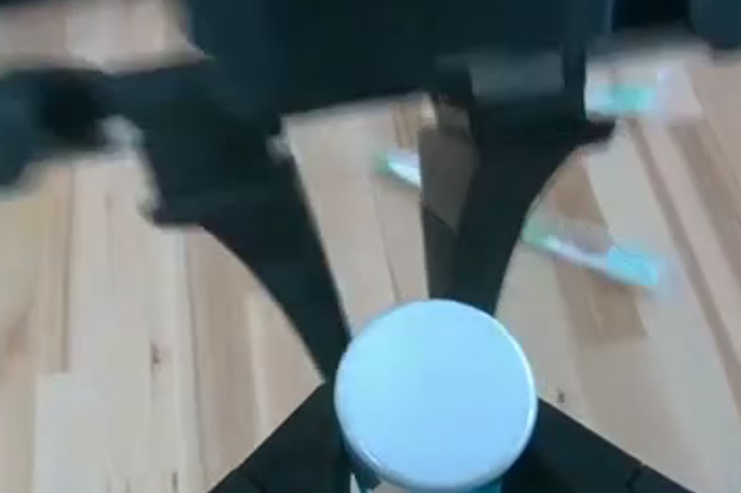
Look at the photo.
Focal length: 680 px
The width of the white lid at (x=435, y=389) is 2.3 centimetres.
